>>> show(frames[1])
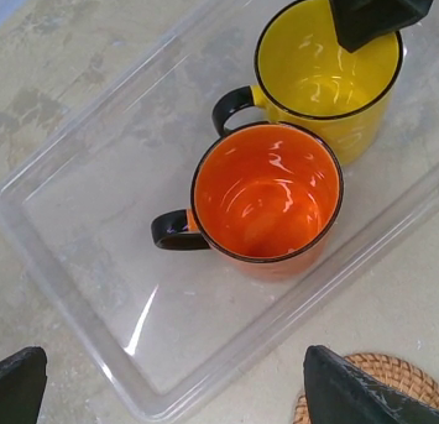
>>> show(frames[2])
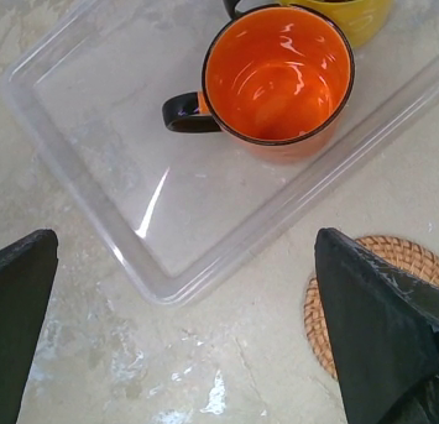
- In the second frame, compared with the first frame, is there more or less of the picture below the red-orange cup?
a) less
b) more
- b)
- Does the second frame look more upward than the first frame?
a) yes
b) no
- b)
